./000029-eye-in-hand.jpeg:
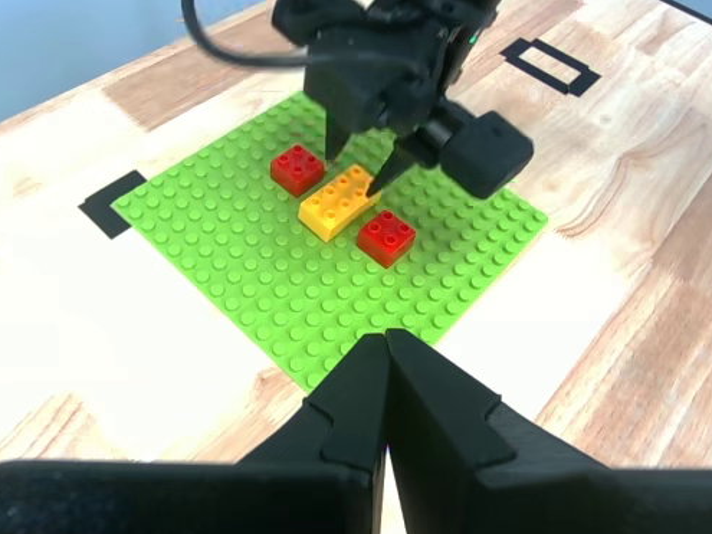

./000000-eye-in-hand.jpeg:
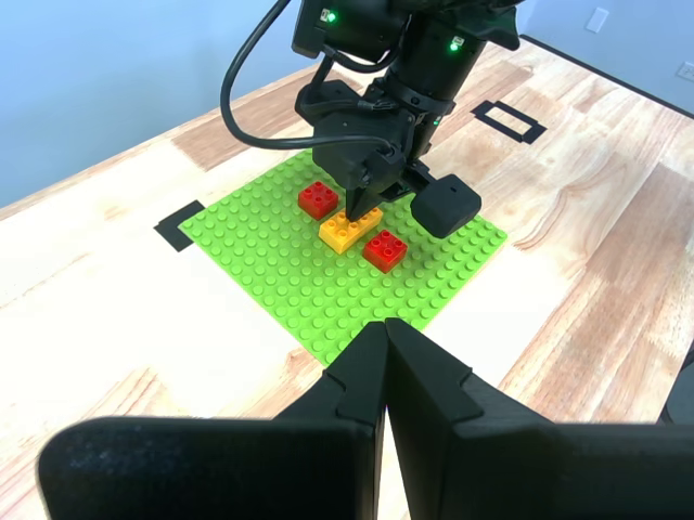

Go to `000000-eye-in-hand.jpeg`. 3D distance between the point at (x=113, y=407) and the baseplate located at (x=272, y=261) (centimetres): 18.3
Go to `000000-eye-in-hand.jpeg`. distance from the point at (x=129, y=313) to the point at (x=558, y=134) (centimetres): 59.1
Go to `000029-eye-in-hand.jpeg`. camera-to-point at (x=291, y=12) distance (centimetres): 35.1
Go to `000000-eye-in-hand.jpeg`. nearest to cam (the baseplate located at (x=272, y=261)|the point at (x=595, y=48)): baseplate located at (x=272, y=261)
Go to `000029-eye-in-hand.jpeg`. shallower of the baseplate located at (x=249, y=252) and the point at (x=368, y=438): point at (x=368, y=438)
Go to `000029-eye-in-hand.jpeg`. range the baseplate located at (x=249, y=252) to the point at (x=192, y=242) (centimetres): 4.3
